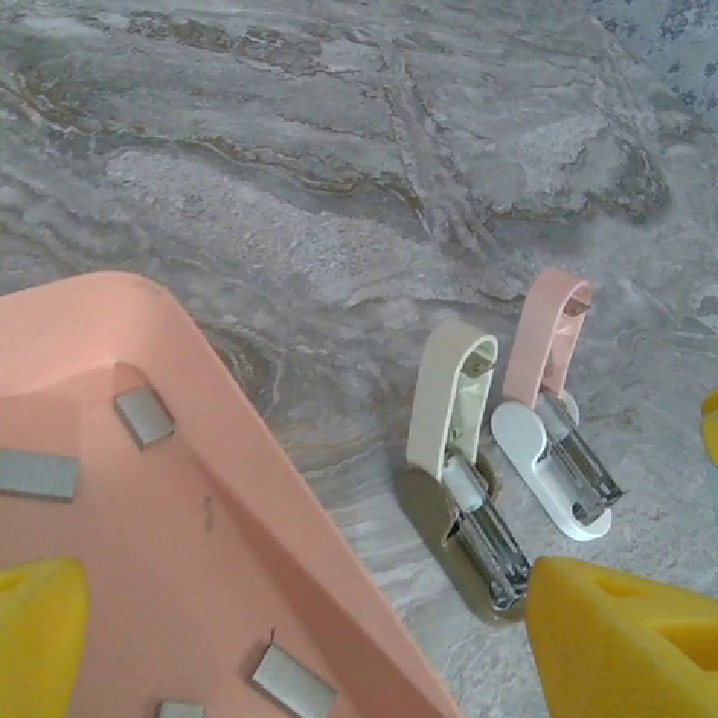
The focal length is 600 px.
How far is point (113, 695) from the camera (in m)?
0.166
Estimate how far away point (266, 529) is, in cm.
19.3
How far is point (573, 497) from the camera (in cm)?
24.5
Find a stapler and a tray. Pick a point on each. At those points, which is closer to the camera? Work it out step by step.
Stapler: pixel (537, 418), depth: about 23.9 cm
Tray: pixel (211, 552), depth: about 19.5 cm
Depths: 19.5 < 23.9
Closer to the camera: tray
